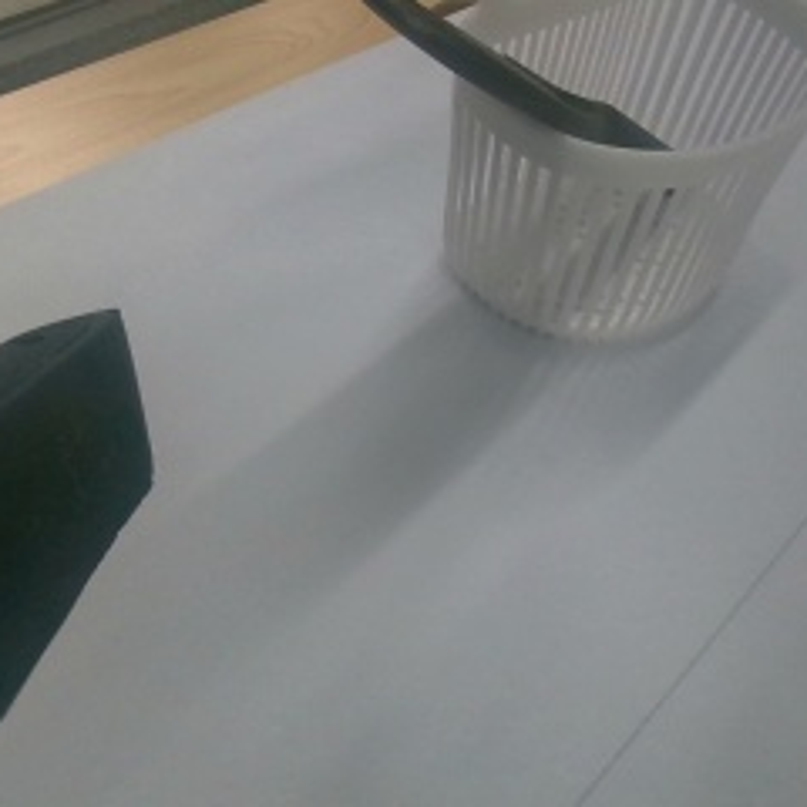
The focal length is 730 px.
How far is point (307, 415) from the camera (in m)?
0.25
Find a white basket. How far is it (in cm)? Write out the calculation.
Position in the image: (596, 230)
Endpoints: (452, 169), (778, 169)
Size in the image = 778 − 452 = 326 px
Actual size ≈ 10.4 cm
Distance = focal length × actual size ÷ size in the image = 730 × 10.4 ÷ 326 = 23.3 cm
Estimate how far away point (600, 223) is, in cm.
22.1
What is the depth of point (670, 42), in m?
0.29
